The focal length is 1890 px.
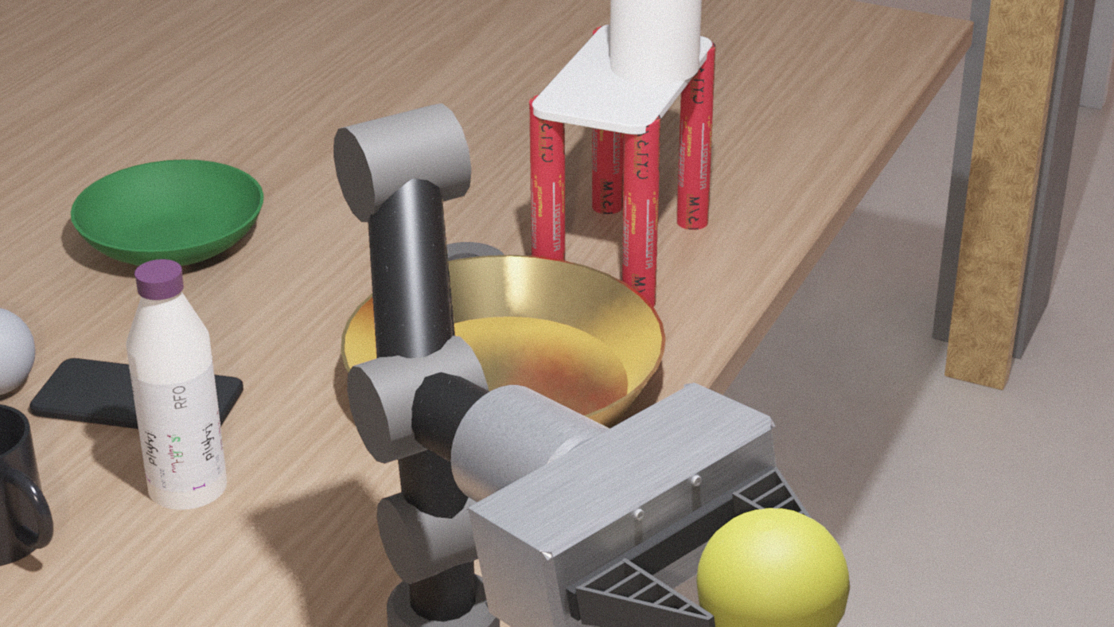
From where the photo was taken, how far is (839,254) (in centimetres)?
316.9

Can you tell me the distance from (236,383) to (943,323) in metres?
1.724

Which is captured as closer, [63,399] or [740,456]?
[740,456]

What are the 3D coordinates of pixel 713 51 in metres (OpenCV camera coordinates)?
(0.127, -0.214, 1.541)

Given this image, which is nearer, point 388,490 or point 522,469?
point 522,469

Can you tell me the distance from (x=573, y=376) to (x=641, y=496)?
23.74 inches

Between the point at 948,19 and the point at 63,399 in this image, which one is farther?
the point at 948,19

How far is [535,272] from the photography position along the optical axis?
1496 millimetres

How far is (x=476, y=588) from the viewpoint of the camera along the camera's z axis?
1175mm

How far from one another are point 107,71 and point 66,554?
769mm

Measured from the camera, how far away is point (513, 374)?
1430 mm

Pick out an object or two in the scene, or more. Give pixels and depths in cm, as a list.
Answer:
- mug (21, 491): 123.5 cm

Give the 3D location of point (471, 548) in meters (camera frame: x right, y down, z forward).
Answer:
(-0.051, 0.139, 1.120)

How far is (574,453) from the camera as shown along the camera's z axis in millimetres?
863

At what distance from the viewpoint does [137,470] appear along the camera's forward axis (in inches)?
52.65

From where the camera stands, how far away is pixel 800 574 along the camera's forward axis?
0.763m

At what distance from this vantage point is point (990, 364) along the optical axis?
2809 millimetres

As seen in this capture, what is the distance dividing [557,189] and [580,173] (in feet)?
0.744
